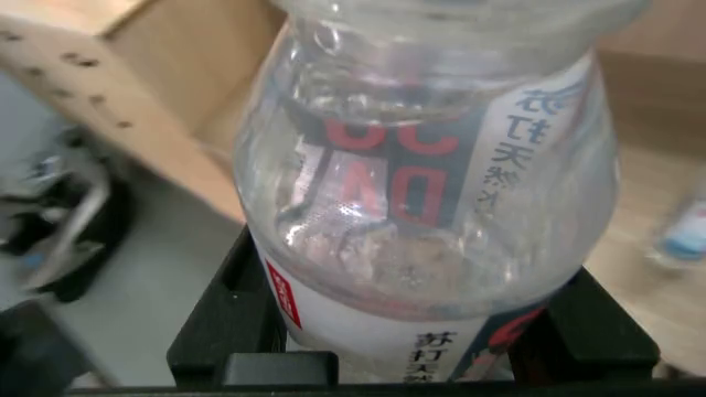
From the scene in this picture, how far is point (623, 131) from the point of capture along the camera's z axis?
51.8 cm

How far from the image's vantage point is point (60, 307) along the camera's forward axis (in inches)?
56.60

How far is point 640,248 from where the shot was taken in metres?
0.445

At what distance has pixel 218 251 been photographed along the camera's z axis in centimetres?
133.8

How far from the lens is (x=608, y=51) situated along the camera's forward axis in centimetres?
55.5

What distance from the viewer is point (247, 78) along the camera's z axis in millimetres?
850

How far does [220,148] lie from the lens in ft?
2.402
